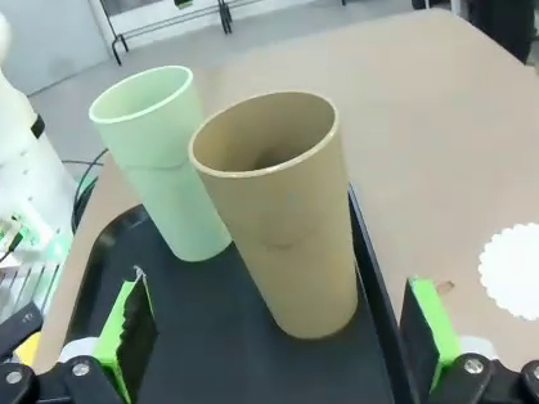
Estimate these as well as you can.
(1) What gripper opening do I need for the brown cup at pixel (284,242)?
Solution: ~0.071 m
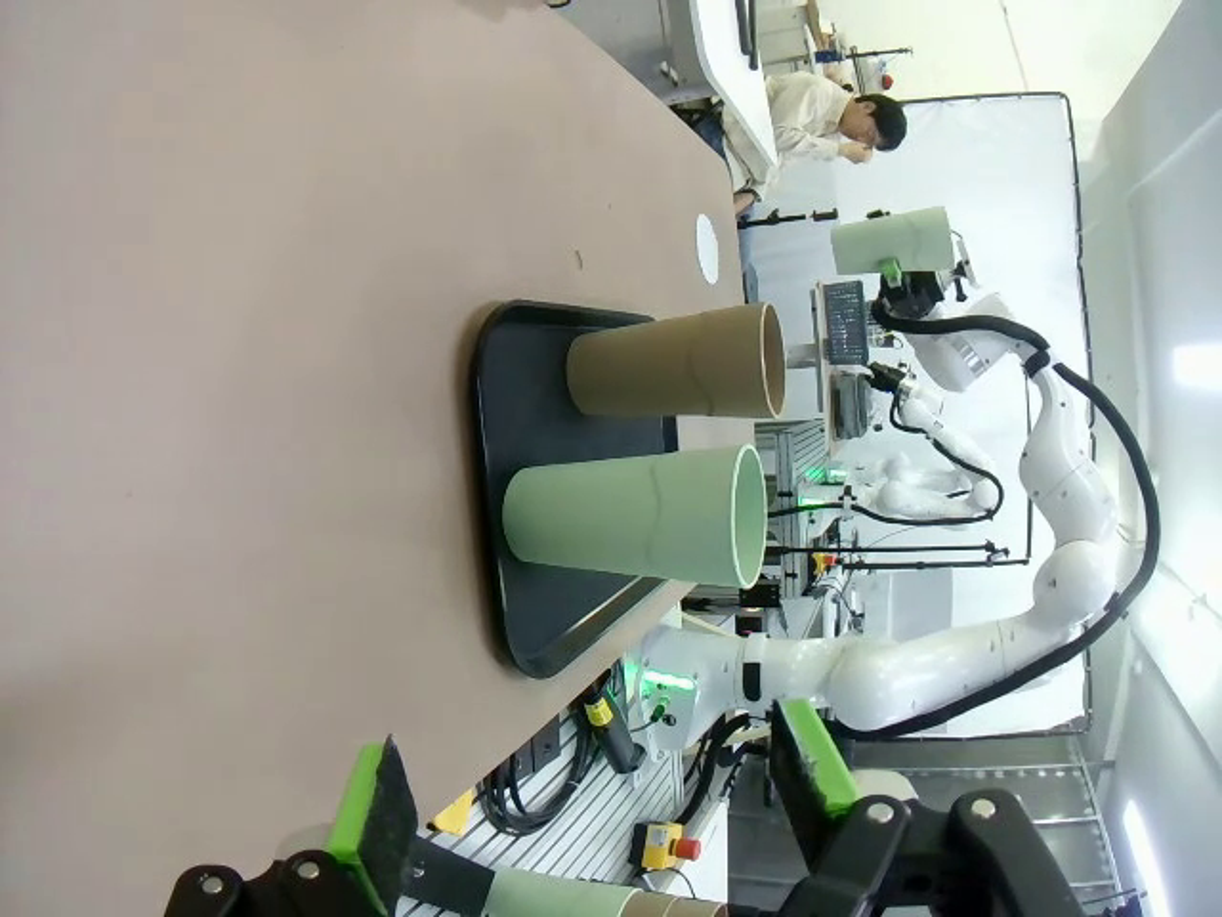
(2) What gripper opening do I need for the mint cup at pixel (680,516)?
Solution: ~0.071 m
